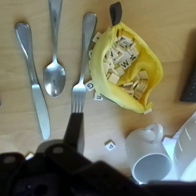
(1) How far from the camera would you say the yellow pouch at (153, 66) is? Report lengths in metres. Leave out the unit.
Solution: 0.500
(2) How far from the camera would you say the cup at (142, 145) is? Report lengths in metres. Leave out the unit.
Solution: 0.546
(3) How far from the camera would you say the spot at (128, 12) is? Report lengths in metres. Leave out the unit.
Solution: 0.477
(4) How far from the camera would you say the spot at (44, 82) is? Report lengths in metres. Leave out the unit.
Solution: 0.509
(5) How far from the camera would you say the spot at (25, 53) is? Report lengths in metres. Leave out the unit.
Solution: 0.485
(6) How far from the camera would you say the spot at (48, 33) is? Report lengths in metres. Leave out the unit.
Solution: 0.477
